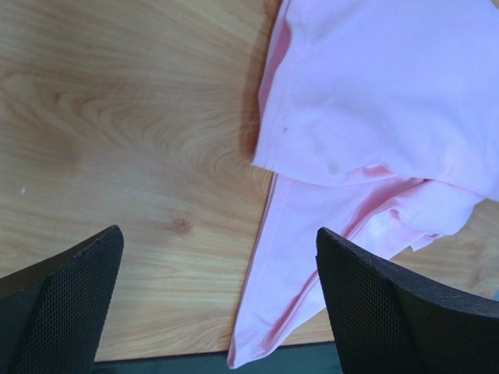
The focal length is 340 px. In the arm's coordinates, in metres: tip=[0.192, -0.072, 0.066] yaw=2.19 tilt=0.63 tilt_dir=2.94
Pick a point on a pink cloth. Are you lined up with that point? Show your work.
Pink cloth: pixel (403, 91)
Spot straight below the gripper: (166, 175)
Error right in the picture ≈ 0.205 m
Error up in the picture ≈ 0.036 m
Picture right, in the arm's axes = (cos(yaw), sin(yaw)) = (cos(2.19), sin(2.19)) = (-0.580, 0.814)
Picture up, in the arm's axes = (-sin(yaw), cos(yaw)) = (-0.814, -0.580)
Move = error right · picture right + error up · picture up = 0.205 · (-0.580, 0.814) + 0.036 · (-0.814, -0.580) = (-0.148, 0.146) m
Target = tip + move = (0.192, -0.072) + (-0.148, 0.146) = (0.044, 0.074) m
Length of the move = √((-0.148)² + 0.146²) = 0.208 m
Lined up (within 0.02 m)? 0.208 ≥ 0.02, so no
